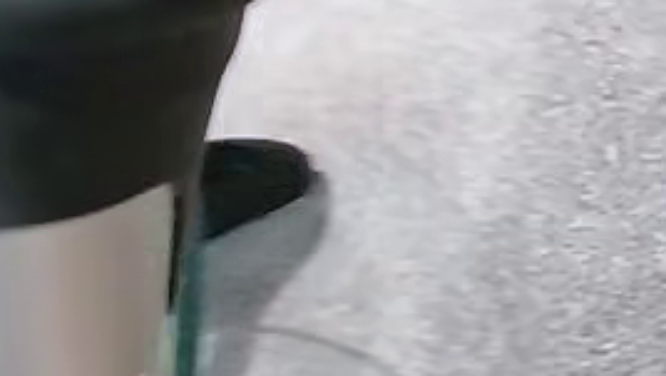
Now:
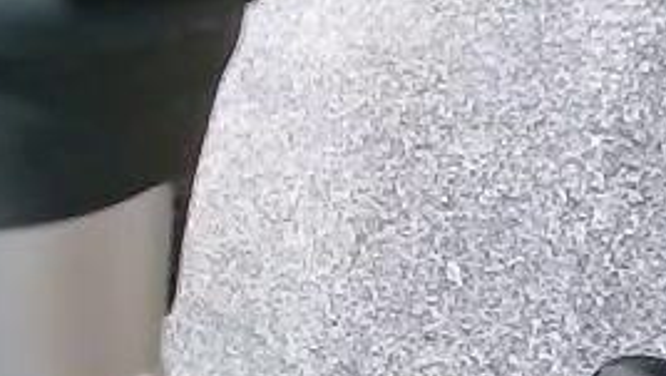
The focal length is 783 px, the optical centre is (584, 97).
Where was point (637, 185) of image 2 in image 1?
out of view
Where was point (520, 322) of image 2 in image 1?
out of view
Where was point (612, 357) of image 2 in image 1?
out of view
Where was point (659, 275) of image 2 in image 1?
out of view
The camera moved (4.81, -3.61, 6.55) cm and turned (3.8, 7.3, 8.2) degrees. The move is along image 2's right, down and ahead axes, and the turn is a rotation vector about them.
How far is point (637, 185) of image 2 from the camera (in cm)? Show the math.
Same point in image 1: out of view, so can't triangulate
Depth ≈ 57.3 cm
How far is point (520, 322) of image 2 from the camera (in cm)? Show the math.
Same point in image 1: out of view, so can't triangulate
Depth ≈ 56.1 cm
